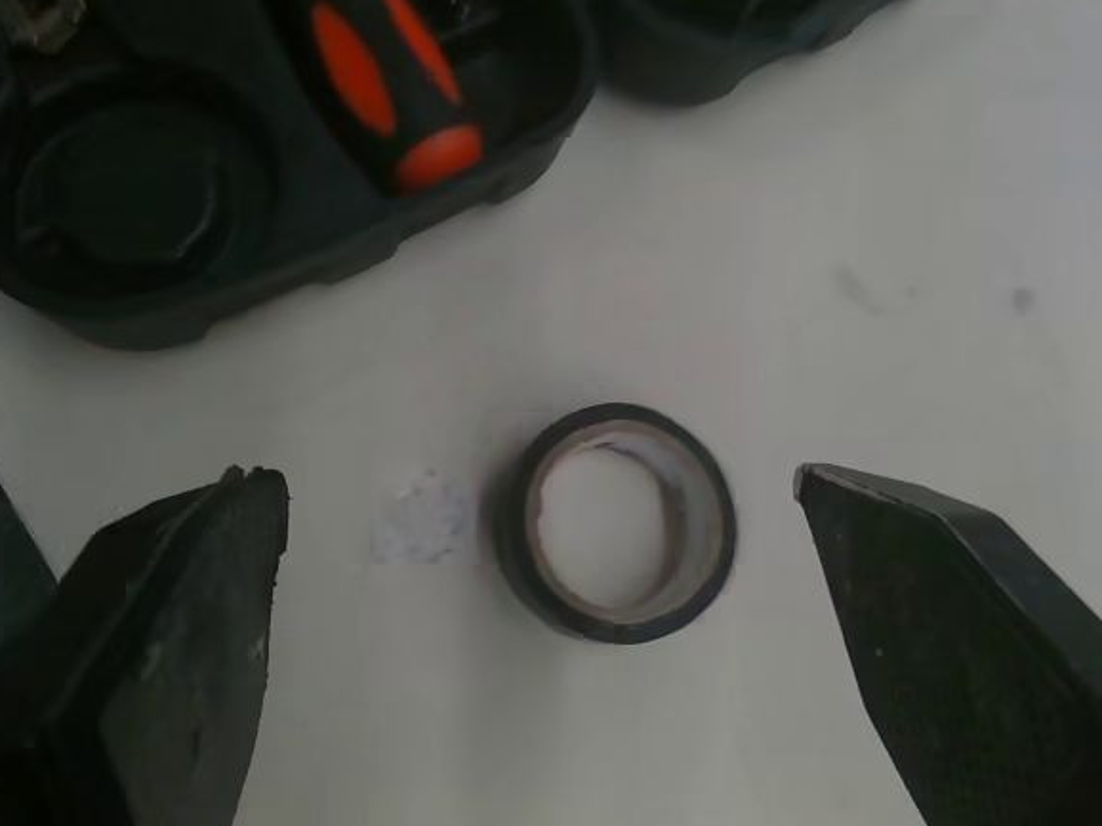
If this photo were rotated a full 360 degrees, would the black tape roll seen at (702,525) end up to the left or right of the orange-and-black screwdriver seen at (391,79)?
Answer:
right
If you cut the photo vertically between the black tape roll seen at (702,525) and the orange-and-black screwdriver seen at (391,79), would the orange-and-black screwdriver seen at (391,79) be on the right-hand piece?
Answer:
no
